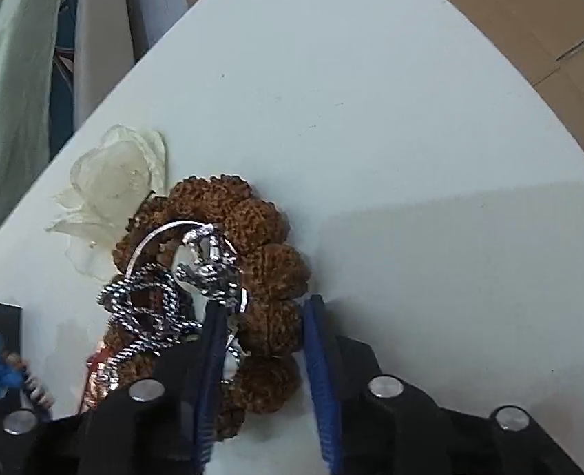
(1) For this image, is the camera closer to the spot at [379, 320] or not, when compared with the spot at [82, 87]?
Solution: yes
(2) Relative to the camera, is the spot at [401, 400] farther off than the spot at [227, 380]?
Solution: no
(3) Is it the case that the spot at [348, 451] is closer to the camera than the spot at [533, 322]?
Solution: yes
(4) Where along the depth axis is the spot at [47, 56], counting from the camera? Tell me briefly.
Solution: The spot at [47, 56] has a depth from the camera of 633 millimetres.
